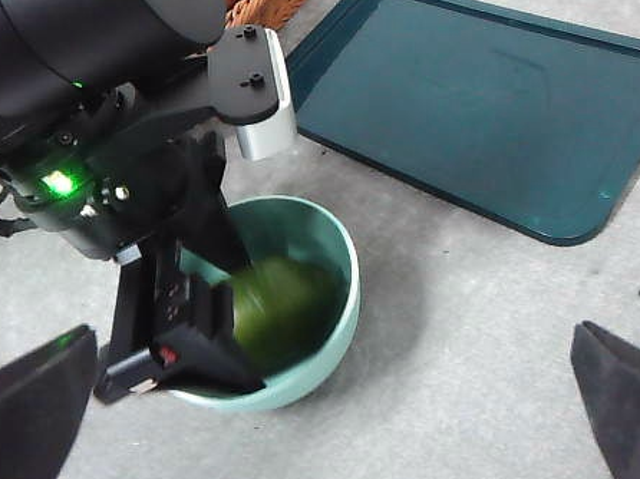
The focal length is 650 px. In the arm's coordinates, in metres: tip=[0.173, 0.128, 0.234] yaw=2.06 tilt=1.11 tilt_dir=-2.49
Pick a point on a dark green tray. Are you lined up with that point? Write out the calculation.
Dark green tray: at (525, 118)
Going straight down, the gripper lands: below the image
Gap right in the image ~ 0.065 m
Gap up in the image ~ 0.251 m
Image right, in the arm's axes = (cos(yaw), sin(yaw)) = (cos(2.06), sin(2.06)) = (-0.470, 0.883)
Image up, in the arm's axes = (-sin(yaw), cos(yaw)) = (-0.883, -0.470)
Move = gap right * image right + gap up * image up = 0.065 * (-0.470, 0.883) + 0.251 * (-0.883, -0.470) = (-0.252, -0.061) m
Target = tip + move = (0.173, 0.128) + (-0.252, -0.061) = (-0.079, 0.067) m
Distance to move = sqrt((-0.252)**2 + (-0.061)**2) = 0.259 m
Lined up (within 0.02 m)? 0.259 >= 0.02, so no
